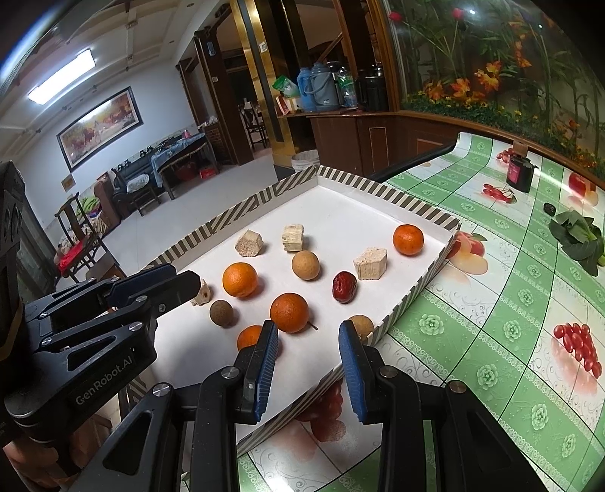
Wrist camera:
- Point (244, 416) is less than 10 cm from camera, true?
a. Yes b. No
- a. Yes
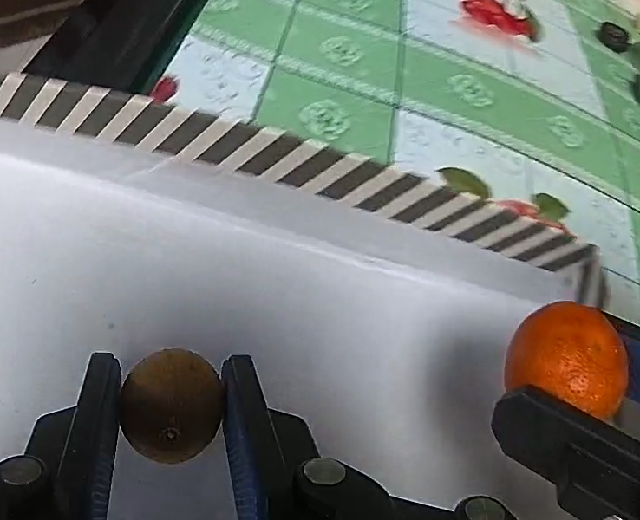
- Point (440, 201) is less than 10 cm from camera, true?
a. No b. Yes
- a. No
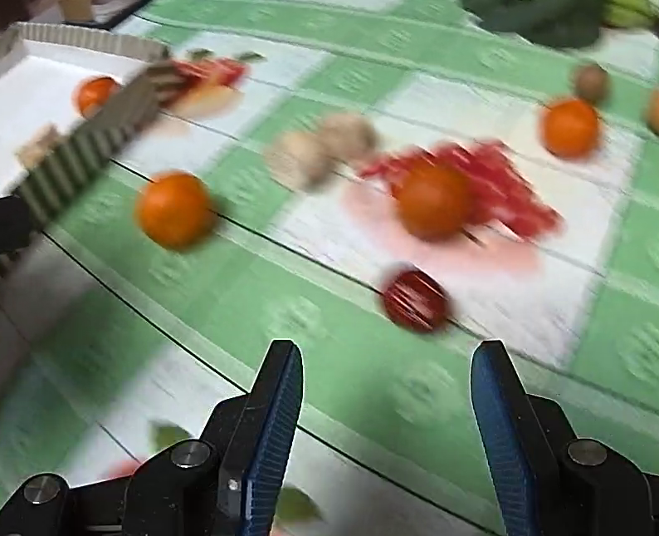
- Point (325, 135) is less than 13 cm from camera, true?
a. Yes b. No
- b. No
